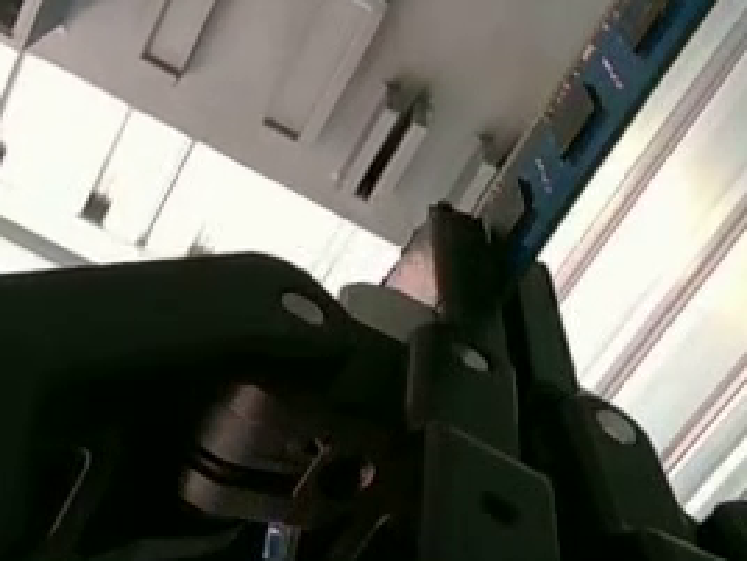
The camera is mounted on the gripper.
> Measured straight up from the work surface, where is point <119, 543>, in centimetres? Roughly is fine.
Measured up from the work surface, point <119, 543> is at 28 centimetres.
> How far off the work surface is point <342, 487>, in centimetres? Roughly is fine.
Point <342, 487> is 27 centimetres above the work surface.
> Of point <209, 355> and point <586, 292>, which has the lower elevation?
Of point <209, 355> and point <586, 292>, point <586, 292> is lower.
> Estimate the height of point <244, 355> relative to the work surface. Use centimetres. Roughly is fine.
Measured up from the work surface, point <244, 355> is at 27 centimetres.
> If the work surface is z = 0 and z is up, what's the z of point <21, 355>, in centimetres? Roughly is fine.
Measured up from the work surface, point <21, 355> is at 28 centimetres.
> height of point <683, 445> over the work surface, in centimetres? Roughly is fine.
Point <683, 445> is 0 centimetres above the work surface.
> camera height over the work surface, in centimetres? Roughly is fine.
The lens's height over the work surface is 36 centimetres.
